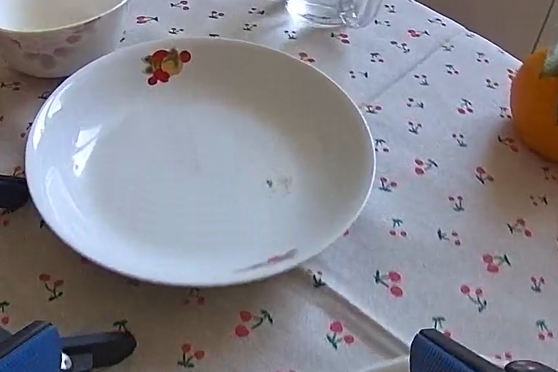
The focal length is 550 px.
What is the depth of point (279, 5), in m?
0.428
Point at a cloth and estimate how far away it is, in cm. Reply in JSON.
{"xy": [473, 238], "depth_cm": 28.6}
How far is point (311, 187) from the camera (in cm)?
29.4
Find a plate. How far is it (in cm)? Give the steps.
Location: (181, 163)
Opposite edges: (25, 162), (373, 162)
Apparent span = 373 − 25 = 348 px
Physical span ≈ 17.6 cm
Distance from the camera = focal length × physical span / apparent span = 550 × 17.6 / 348 = 27.8 cm
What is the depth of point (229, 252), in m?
0.270
